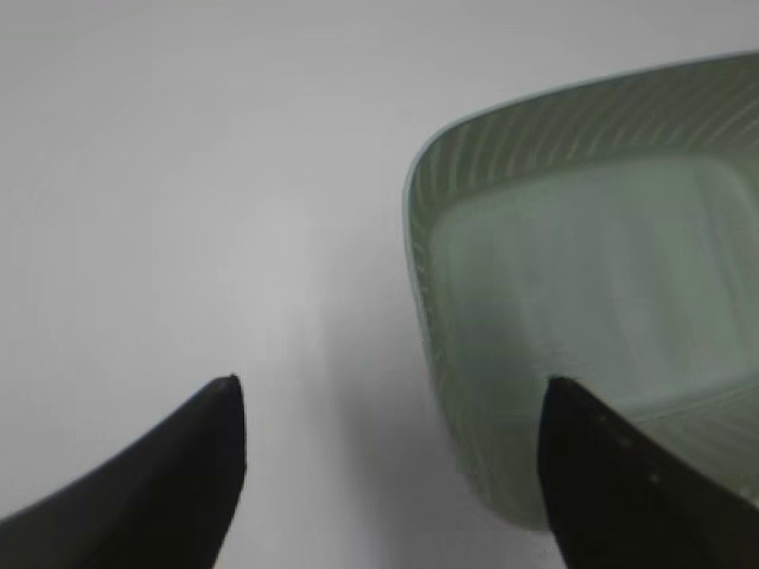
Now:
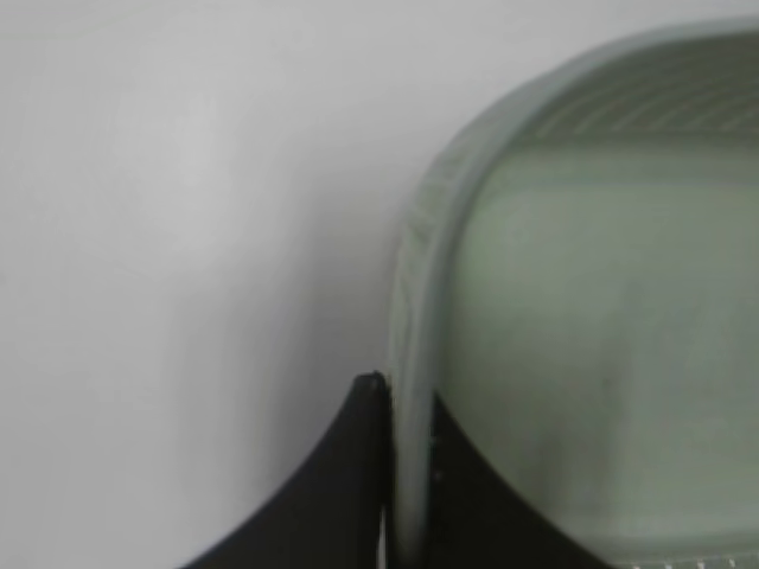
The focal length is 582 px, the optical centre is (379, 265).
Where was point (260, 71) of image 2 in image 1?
[296, 191]
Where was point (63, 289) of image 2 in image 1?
[180, 381]
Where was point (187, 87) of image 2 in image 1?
[247, 214]
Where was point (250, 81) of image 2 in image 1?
[290, 200]
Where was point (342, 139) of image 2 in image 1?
[365, 226]
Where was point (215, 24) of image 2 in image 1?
[259, 167]
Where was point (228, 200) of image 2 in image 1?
[288, 290]
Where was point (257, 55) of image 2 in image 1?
[292, 180]
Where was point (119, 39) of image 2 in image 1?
[196, 193]
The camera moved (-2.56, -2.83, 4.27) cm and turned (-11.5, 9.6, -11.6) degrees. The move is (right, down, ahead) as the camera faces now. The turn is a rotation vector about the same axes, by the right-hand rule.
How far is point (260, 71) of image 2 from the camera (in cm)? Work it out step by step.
In image 1: (296, 191)
Lens distortion: small
With the camera's turn undone = (296, 191) rotated by (11.5, -9.6, 11.6) degrees = (217, 35)
Shift in x = 217 - 260 = -43 px
Pixels from centre = 217 - 379 = -162 px
Depth = (focal length * move right - pixels from centre * move ahead) / shift = (582 * (-2.56) - (-162) * 4.27) / (-43) = (-1489.92 - (-691.74)) / (-43) = -798.18 / (-43) = 18.6 cm
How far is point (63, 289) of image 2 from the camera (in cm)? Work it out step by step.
In image 1: (180, 381)
Lens distortion: small
With the camera's turn undone = (180, 381) rotated by (11.5, -9.6, 11.6) degrees = (58, 212)
Shift in y = 212 - 289 = -77 px
Pixels from centre = 212 - 265 = -53 px
Depth = (focal length * move down - pixels from centre * move ahead) / shift = (582 * (-2.83) - (-53) * 4.27) / (-77) = (-1647.06 - (-226.31)) / (-77) = -1420.75 / (-77) = 18.5 cm
